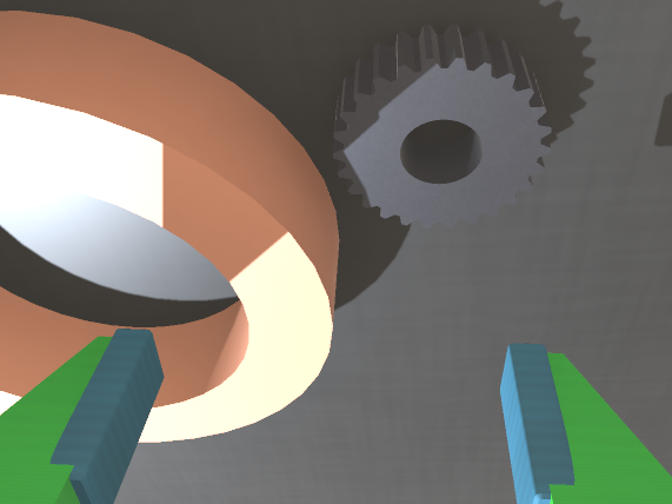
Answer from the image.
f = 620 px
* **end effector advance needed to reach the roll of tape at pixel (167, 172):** 0.9 centimeters
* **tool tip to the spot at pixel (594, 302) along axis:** 4.5 centimeters
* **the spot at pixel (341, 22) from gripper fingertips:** 5.9 centimeters
